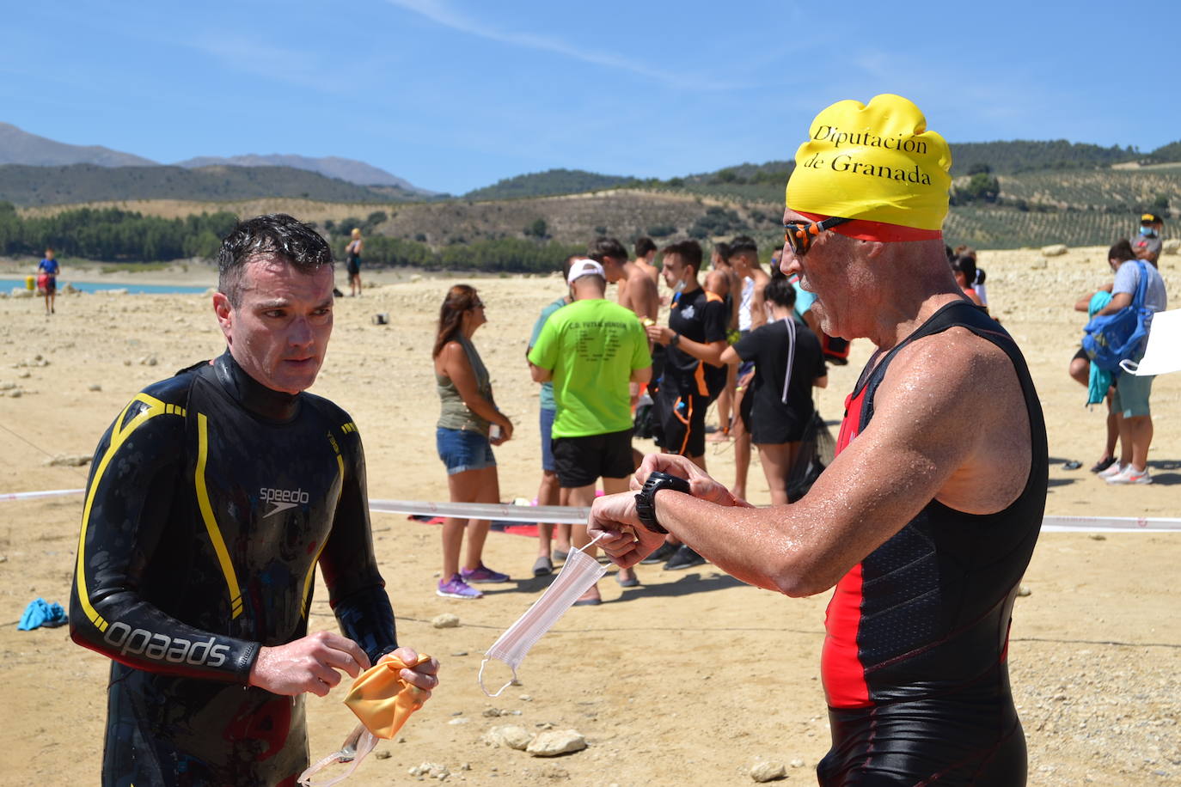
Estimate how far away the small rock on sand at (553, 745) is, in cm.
473.8
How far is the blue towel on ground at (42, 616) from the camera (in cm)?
645.3
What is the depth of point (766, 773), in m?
4.363
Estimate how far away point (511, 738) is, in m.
4.867
